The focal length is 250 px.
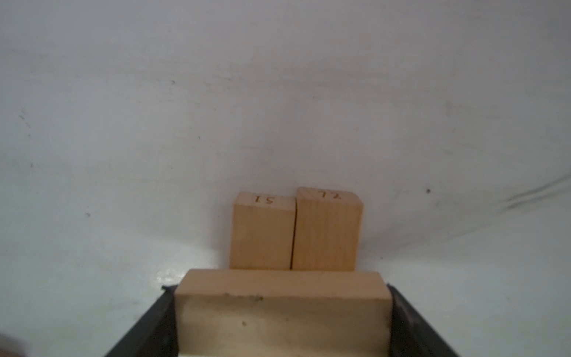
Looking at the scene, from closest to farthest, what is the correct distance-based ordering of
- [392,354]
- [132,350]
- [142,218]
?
[132,350]
[392,354]
[142,218]

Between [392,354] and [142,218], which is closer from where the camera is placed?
[392,354]

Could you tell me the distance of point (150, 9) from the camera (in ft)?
0.303

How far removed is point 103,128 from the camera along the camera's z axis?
0.104 meters

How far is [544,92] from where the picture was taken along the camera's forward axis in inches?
3.74

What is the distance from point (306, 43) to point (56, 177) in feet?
0.405

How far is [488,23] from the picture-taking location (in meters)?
0.090

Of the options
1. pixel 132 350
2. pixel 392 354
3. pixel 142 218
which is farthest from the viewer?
pixel 142 218

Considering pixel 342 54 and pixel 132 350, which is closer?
pixel 132 350

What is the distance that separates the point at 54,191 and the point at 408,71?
161 mm

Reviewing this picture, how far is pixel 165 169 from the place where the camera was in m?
0.108

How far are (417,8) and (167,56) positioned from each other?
9.9 cm

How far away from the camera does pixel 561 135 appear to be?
0.099 m

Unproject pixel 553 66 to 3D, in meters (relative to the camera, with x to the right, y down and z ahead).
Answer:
(0.102, -0.040, 0.093)

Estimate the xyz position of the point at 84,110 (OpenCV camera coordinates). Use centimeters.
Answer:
(-8.6, -2.8, 10.2)

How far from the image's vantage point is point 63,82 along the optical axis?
0.100 meters

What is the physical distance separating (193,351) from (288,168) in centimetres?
7.2

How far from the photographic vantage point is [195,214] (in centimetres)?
11.2

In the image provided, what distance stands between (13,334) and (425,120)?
0.224 m

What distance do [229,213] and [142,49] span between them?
7.3 centimetres

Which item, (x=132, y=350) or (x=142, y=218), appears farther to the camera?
(x=142, y=218)

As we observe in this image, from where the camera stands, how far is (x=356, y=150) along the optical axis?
10.3 cm

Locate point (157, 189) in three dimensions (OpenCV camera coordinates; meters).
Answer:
(-0.057, 0.004, 0.110)
